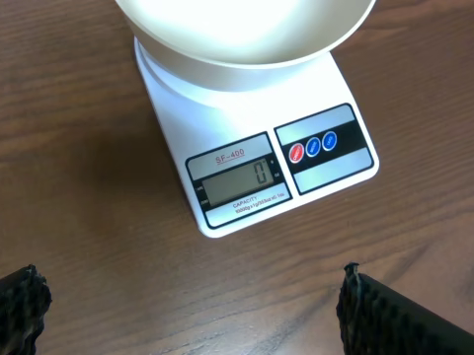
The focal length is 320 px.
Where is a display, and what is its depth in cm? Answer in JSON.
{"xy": [234, 182], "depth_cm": 23.8}
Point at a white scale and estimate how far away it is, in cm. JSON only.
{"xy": [271, 146], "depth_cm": 24.4}
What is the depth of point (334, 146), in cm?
24.9
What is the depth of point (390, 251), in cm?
25.0
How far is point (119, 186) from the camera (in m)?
0.251
